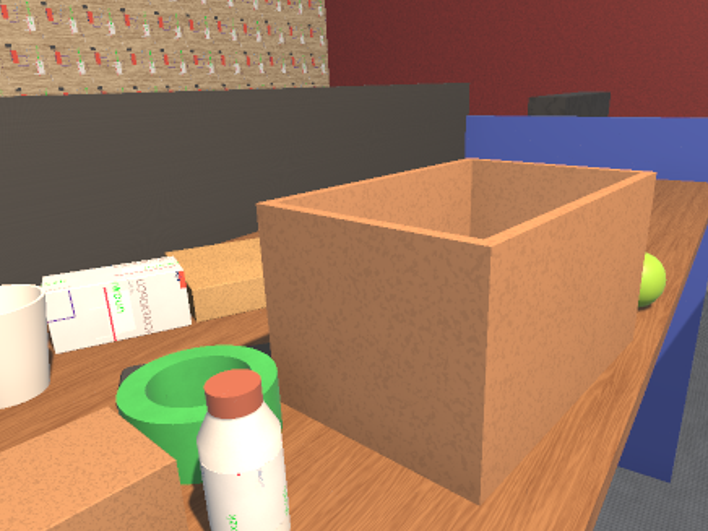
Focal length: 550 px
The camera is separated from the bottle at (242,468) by 29.0 cm.
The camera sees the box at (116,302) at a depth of 58.7 cm.
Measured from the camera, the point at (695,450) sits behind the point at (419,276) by 140.0 cm.
